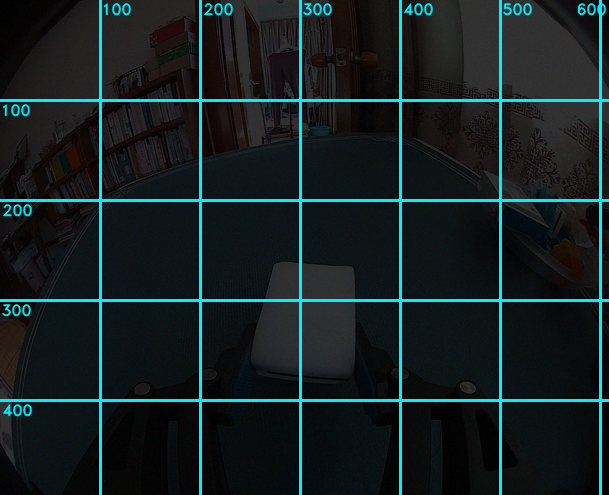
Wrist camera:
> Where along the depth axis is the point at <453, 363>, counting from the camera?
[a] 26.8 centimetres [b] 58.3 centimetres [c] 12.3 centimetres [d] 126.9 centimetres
c
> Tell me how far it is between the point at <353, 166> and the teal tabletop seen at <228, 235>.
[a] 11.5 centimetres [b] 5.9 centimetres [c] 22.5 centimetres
c
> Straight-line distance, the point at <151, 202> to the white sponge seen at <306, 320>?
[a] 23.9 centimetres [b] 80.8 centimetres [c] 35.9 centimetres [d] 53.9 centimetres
c
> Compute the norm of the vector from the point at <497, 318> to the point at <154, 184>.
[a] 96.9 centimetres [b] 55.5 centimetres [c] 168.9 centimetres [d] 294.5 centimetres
b
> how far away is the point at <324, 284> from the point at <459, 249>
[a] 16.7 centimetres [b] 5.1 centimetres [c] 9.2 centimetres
a
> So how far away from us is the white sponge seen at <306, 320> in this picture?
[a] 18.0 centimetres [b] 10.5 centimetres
b
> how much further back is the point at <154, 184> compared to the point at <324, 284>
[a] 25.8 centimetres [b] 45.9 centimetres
a
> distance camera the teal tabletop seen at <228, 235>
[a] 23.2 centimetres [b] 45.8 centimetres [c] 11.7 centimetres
a
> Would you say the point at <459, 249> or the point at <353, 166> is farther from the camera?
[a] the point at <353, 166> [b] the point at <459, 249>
a
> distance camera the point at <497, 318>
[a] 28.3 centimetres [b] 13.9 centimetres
b
